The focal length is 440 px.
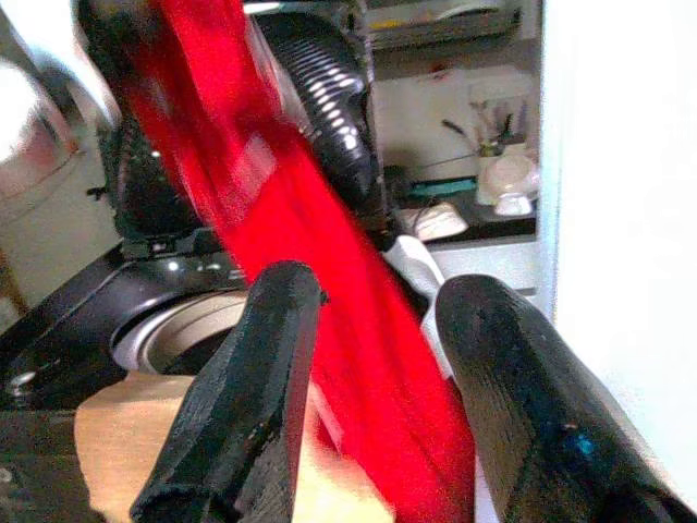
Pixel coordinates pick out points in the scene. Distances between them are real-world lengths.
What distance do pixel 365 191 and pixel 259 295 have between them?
26.49 inches

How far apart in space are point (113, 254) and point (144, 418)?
419 millimetres

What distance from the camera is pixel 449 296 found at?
0.324ft

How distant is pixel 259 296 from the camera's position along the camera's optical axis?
0.271 ft

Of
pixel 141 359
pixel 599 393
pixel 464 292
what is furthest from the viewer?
pixel 141 359

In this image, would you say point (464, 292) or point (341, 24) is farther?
point (341, 24)

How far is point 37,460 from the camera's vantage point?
529 millimetres

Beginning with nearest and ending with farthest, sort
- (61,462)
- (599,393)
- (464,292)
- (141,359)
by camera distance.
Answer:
(599,393) → (464,292) → (61,462) → (141,359)

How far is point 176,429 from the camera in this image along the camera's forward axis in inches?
2.34

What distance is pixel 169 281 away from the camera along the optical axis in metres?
0.829

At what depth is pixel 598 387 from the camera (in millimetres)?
64

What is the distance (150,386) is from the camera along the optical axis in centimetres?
53.1

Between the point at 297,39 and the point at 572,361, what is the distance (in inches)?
28.38

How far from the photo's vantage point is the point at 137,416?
488 millimetres

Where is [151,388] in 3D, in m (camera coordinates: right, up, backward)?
(-0.234, -0.157, -0.524)

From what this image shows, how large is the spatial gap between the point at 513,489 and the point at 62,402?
0.591 m

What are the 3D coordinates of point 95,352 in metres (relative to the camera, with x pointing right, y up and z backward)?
(-0.365, -0.139, -0.634)

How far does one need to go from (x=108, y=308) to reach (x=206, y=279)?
0.169 metres

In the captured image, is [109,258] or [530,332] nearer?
[530,332]

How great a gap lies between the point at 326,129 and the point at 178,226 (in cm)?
31.5

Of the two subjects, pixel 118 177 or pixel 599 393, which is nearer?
pixel 599 393

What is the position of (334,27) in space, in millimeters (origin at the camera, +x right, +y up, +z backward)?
(-21, 356, -686)

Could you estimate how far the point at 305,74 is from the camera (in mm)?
689
